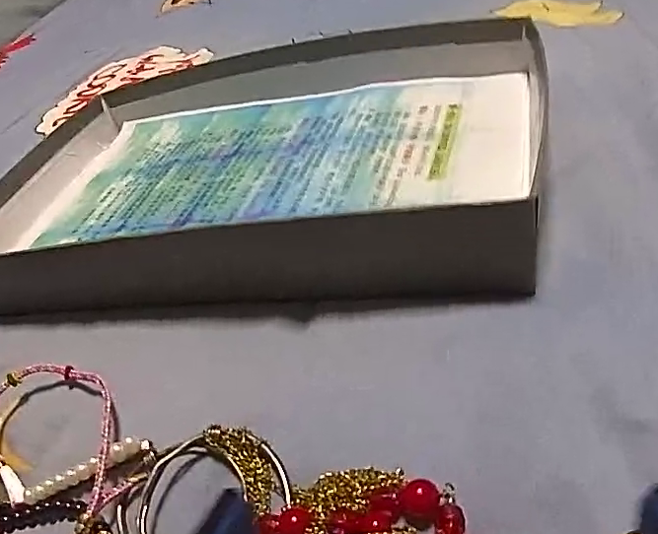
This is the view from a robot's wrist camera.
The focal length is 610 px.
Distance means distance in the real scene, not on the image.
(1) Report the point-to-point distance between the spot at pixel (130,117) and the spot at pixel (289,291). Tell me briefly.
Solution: roughly 10.4 inches
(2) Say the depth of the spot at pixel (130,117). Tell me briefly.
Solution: Maybe 15.9 inches.
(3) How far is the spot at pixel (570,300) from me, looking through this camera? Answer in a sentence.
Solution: It's about 7.0 inches away.
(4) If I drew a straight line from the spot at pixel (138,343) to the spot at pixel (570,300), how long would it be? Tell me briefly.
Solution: Approximately 6.0 inches.
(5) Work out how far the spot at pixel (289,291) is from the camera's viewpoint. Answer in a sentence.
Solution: I'd estimate 8.1 inches.
